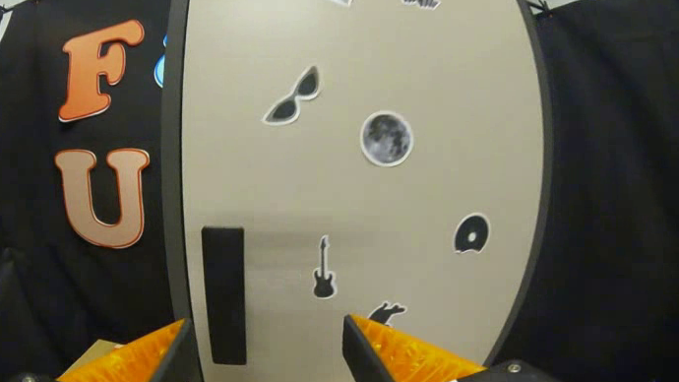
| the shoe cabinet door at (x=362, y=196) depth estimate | 31.7cm |
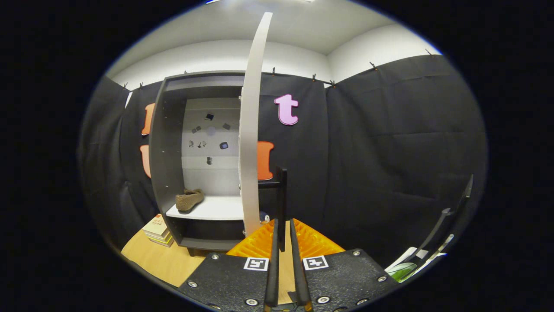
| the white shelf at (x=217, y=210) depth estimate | 50.4cm |
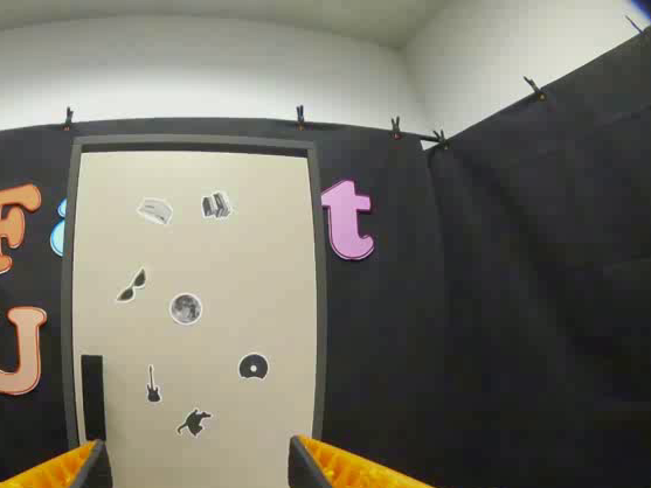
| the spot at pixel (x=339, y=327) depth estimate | 111.8cm |
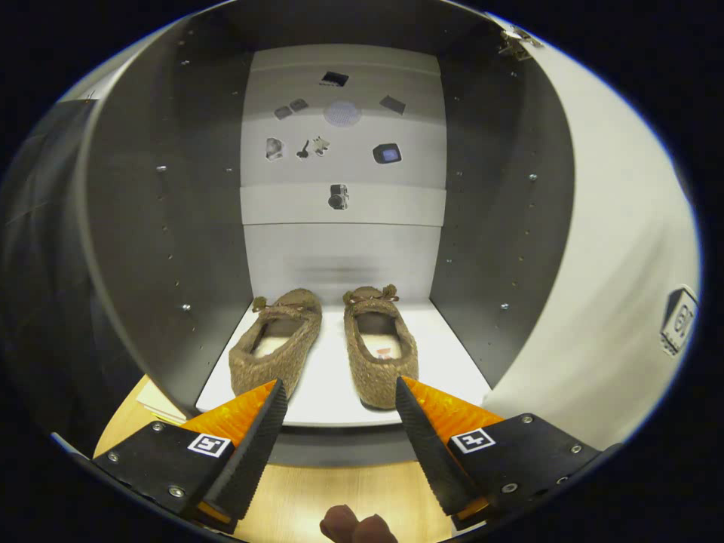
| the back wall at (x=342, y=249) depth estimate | 41.3cm |
